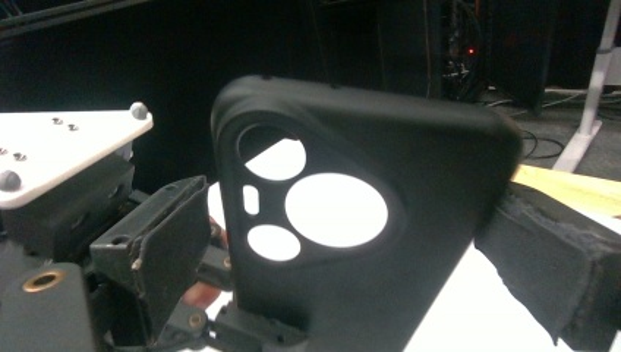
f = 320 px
Tell me the distance from the viewpoint to the spot at (116, 165). (in centimetres) Number only. 14.1
The small lit LED @ (469, 52) and the spot at (387, 25): which one is nearer to the camera? spot at (387, 25)
If you measured straight from the small lit LED @ (469, 52) to the spot at (204, 335) with a ruler, what would you get, in centimetres? Number only. 208.2
When you look at this photo, can you tell me which of the two, the spot at (110, 187) or the spot at (413, 84), is positioned farther away from the camera that took it? spot at (413, 84)
Which is closer: the spot at (311, 46), the spot at (204, 335)? spot at (204, 335)
